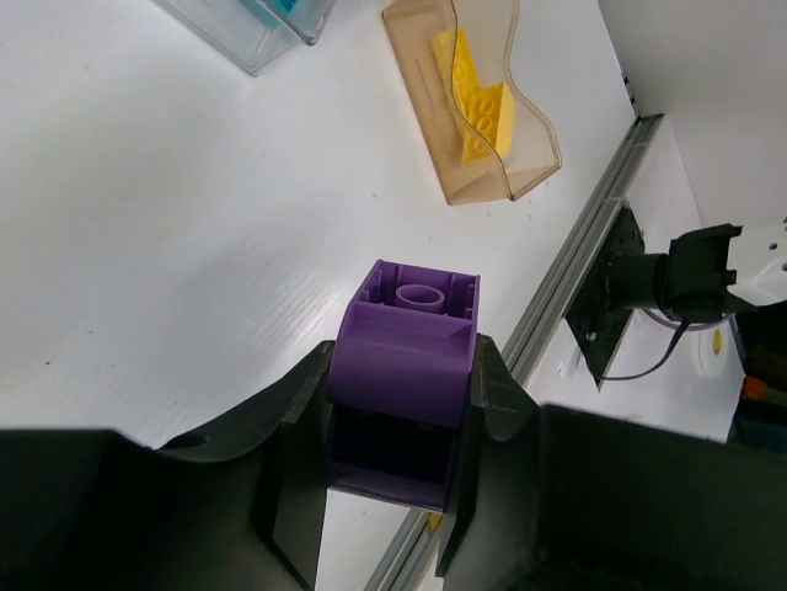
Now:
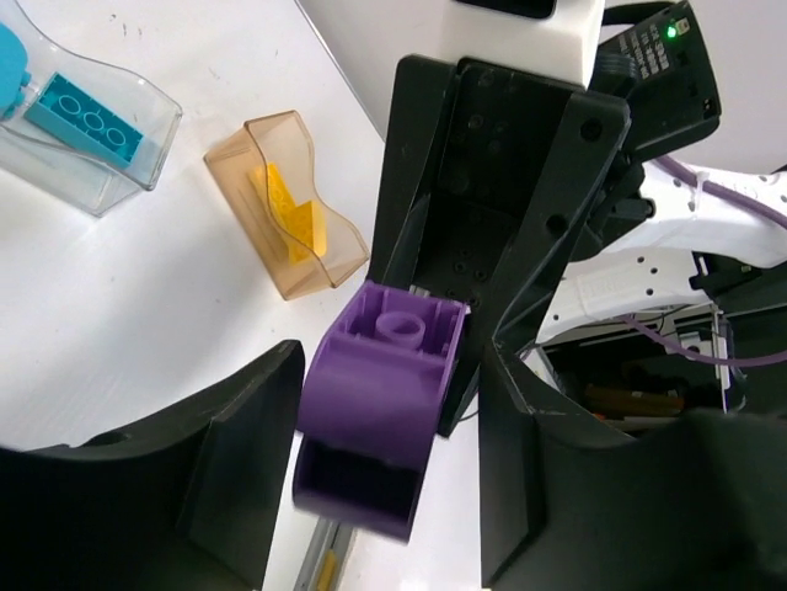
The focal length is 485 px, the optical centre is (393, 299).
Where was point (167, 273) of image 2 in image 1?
[322, 155]
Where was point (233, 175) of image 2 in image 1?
[412, 39]
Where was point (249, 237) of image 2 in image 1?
[419, 120]
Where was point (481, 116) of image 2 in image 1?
out of view
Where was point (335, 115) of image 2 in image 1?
out of view
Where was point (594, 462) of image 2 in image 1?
on the gripper
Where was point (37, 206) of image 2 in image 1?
[188, 54]
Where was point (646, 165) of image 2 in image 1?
out of view
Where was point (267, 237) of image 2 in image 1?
[440, 123]
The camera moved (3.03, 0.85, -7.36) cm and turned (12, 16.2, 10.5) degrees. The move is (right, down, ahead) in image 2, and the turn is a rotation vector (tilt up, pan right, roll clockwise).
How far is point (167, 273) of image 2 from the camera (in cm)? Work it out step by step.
Match in image 1: (322, 155)
Lens distortion: small
Without the rotation = (322, 155) rotated by (-12, -16.2, -10.5) degrees = (160, 282)
Shift in y = 282 - 273 = 9 px, too small to triangulate
Depth ≈ 37.4 cm
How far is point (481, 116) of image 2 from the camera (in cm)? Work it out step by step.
Match in image 1: out of view, so can't triangulate
Depth ≈ 18.2 cm
